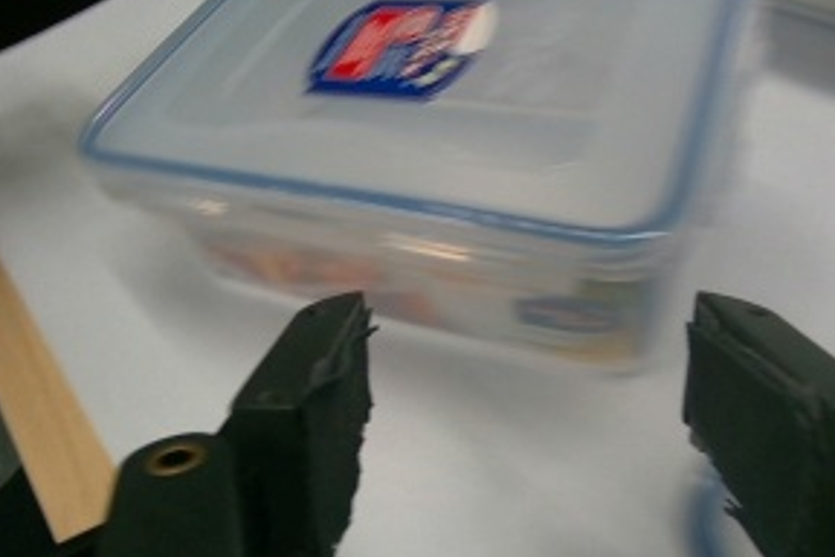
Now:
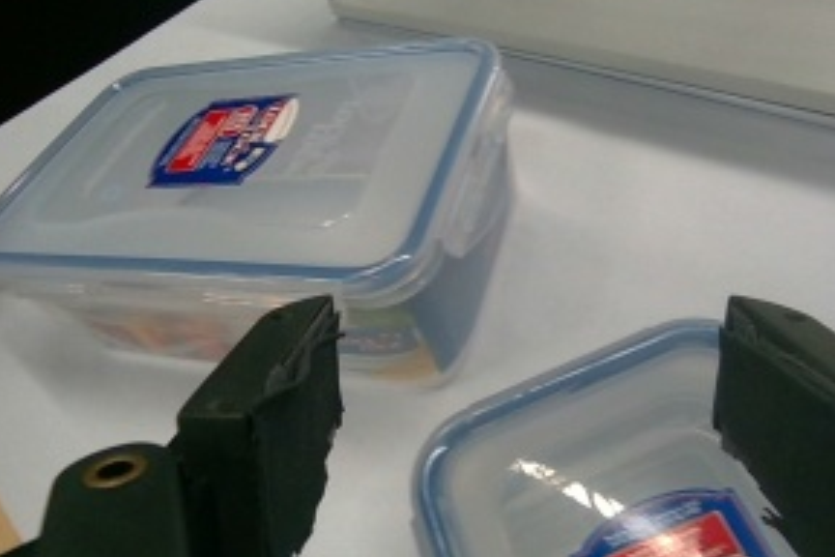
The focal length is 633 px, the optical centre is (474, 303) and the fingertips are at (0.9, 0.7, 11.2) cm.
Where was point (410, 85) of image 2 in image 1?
[637, 2]
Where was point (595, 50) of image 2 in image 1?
out of view
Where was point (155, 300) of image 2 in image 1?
[311, 234]
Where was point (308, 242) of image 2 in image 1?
[520, 188]
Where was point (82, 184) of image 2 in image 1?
[221, 81]
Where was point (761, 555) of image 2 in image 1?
out of view
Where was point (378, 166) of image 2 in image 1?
[606, 104]
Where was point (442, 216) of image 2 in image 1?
[701, 180]
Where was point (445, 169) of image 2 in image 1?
[704, 122]
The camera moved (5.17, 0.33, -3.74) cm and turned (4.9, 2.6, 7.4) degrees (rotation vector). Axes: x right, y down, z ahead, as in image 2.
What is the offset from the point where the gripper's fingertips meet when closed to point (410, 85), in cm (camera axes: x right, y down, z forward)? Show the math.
In image 1: (637, 2)
Lens distortion: small
Without the rotation = (637, 2) rotated by (-4.9, -2.6, -7.4) degrees = (567, 53)
Parallax in x = 567 − 410 = 157 px
Pixels from centre = 567 − 474 = 93 px
Depth = (focal length × move right − pixels from centre × move ahead) ÷ parallax = (633 × 5.17 − 93 × (-3.74)) ÷ 157 = (3272.61 − (-347.82)) ÷ 157 = 3620.43 ÷ 157 = 23.1 cm
Right of the camera = (x − centre x) × depth ÷ focal length = (410 − 474) × 23.1 ÷ 633 = -2.3 cm
Down from the camera = (y − centre y) × depth ÷ focal length = (85 − 303) × 23.1 ÷ 633 = -8.0 cm
From the fingertips = (right, down, depth) − fingertips = (-2.3, -8.0, 23.1) − (0.9, 0.7, 11.2) = (-3.2, -8.7, 11.9) cm
Is that point where the fingertips would close? no
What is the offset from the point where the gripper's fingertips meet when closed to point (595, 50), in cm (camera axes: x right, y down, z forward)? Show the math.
In image 1: out of view, so can't triangulate
Depth ≈ 31.3 cm
Right of the camera = (x − centre x) × depth ÷ focal length = (595 − 474) × 31.3 ÷ 633 = 6.0 cm
Down from the camera = (y − centre y) × depth ÷ focal length = (50 − 303) × 31.3 ÷ 633 = -12.5 cm
From the fingertips = (right, down, depth) − fingertips = (6.0, -12.5, 31.3) − (0.9, 0.7, 11.2) = (5.1, -13.2, 20.1) cm
Is that point where the fingertips would close? no
